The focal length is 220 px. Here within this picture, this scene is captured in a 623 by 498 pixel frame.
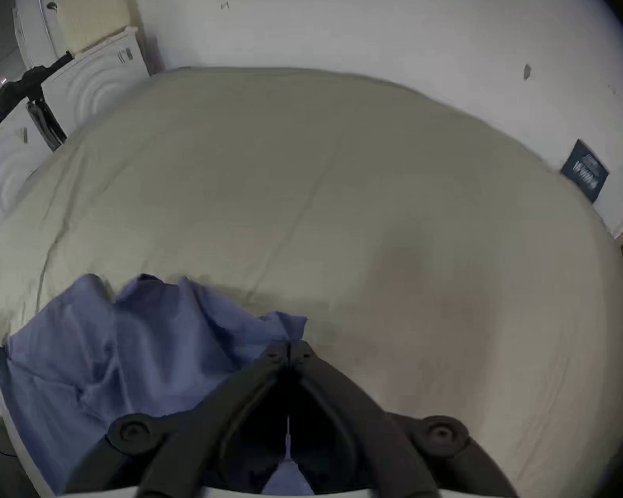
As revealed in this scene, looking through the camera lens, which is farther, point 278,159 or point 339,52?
point 339,52

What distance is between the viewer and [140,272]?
0.181 metres

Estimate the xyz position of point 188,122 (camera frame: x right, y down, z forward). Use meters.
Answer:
(-0.236, -0.249, 0.344)

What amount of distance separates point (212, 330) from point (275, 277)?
0.067m

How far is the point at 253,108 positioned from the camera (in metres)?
0.354

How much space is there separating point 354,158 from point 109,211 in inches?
13.71

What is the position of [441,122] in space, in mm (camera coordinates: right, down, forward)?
(259, -243, 345)

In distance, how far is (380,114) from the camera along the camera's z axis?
1.111 ft

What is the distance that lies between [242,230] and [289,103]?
0.996 ft

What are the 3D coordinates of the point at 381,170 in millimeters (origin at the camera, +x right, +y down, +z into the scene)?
(86, -95, 253)

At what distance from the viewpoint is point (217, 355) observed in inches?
5.35

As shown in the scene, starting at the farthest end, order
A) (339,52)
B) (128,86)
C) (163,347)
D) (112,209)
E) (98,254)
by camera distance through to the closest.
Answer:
(128,86) > (339,52) > (112,209) > (98,254) > (163,347)

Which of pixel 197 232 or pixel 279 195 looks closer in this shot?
pixel 197 232

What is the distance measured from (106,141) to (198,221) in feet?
1.624

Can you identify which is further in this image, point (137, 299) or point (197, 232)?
point (197, 232)

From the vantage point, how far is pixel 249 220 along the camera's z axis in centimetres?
21.4

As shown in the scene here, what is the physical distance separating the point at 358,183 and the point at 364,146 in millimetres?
80

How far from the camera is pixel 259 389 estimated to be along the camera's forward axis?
0.069 metres

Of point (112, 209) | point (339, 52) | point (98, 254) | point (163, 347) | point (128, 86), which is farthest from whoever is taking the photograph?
point (128, 86)

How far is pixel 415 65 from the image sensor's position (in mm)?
427

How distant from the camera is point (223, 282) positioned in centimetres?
18.1

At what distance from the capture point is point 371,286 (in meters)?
0.180

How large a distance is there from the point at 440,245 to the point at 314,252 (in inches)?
4.94
